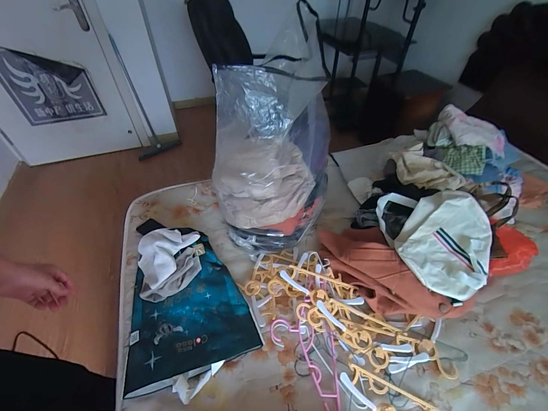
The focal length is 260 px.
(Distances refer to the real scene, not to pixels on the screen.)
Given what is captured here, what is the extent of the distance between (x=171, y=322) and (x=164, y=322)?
0.063 feet

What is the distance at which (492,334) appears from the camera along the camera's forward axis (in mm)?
818

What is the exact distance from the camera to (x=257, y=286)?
899 millimetres

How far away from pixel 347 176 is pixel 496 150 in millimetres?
673

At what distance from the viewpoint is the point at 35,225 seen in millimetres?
2019

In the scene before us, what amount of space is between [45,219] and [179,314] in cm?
194.1

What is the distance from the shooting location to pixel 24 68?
5.718ft

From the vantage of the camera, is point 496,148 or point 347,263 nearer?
point 347,263

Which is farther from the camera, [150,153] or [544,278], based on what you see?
[150,153]

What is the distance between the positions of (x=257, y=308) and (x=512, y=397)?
2.394ft

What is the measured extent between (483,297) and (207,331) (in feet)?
3.033

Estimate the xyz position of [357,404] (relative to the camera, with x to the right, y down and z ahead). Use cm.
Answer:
(22.0, 52.0, 69.3)

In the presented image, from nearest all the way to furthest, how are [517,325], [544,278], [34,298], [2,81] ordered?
[34,298]
[517,325]
[544,278]
[2,81]

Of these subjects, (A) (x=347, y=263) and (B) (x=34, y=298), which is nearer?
(B) (x=34, y=298)

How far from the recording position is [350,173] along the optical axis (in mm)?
1431

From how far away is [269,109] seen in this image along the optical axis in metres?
0.547

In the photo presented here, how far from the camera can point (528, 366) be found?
2.487 ft

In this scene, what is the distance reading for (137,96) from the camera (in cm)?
206.3

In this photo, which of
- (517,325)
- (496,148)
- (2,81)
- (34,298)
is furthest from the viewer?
(2,81)

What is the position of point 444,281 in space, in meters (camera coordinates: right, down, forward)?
(0.508, 0.225, 0.790)

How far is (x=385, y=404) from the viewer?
2.222ft

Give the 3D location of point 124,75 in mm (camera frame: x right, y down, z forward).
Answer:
(-1096, -950, 1941)

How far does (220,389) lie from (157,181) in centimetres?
184.6
